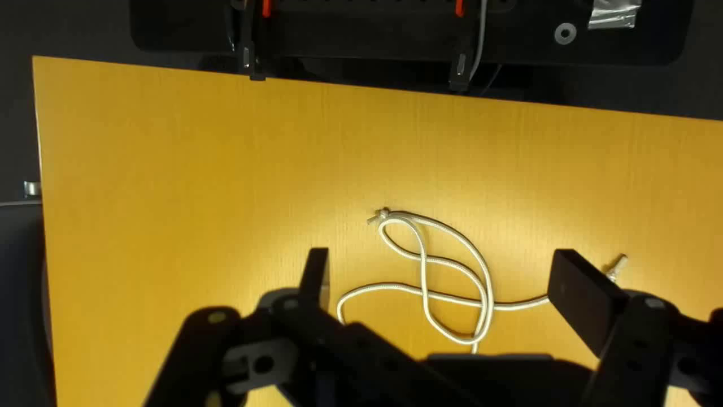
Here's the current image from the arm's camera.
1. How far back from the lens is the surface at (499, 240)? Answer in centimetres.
45.2 cm.
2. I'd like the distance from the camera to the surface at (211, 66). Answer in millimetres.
509 mm.
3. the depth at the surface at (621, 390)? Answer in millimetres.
75 mm.
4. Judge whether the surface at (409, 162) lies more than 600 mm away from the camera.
No.
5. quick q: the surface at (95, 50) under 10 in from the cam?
No.
